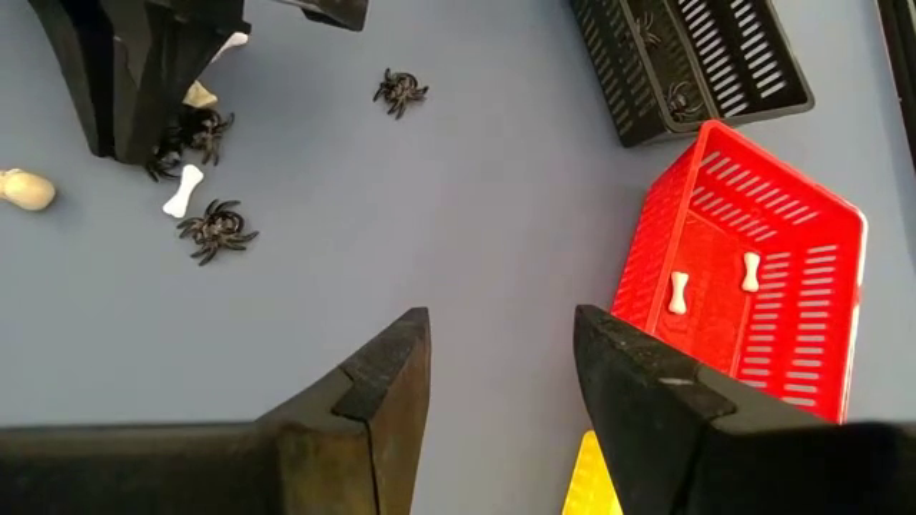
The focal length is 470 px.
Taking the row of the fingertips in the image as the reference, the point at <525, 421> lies below it.
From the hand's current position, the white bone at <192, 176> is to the left.
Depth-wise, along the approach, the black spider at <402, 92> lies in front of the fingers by 178 mm.
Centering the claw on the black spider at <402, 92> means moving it 41 mm to the left and 50 mm up.
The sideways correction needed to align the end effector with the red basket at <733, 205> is 156 mm to the right.
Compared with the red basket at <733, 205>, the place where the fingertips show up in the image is lower.
